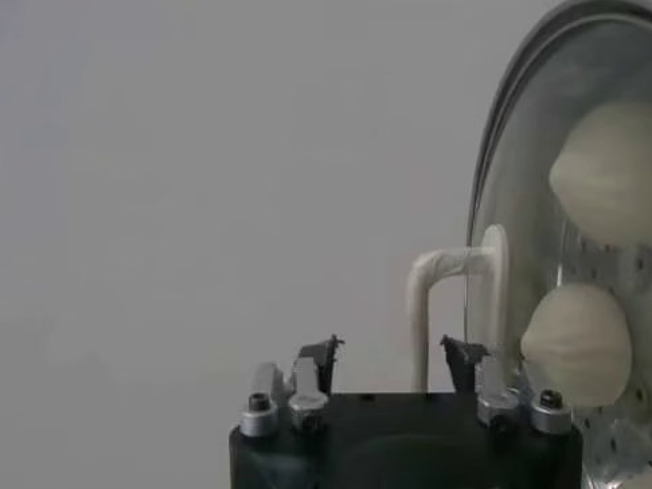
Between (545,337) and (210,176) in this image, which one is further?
(210,176)

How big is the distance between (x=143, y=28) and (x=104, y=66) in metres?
0.07

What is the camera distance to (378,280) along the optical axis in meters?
0.54

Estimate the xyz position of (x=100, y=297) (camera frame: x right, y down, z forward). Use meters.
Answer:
(-0.267, 0.064, 0.552)

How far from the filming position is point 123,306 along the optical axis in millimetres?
546

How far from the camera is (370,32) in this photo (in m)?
0.61

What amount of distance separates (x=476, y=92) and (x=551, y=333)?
43.4cm

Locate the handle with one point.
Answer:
(420, 297)

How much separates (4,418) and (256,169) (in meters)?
0.40

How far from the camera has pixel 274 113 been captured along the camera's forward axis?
591 millimetres

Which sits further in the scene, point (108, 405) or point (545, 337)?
point (108, 405)

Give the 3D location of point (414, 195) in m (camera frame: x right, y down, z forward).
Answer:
(0.115, -0.063, 0.563)

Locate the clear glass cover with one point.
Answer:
[526,200]

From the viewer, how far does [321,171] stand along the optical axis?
572 mm

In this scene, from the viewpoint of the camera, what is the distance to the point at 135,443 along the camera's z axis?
516mm

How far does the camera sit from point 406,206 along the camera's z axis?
22.02 inches

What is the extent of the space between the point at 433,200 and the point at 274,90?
0.26 meters

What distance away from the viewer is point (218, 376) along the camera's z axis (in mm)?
525
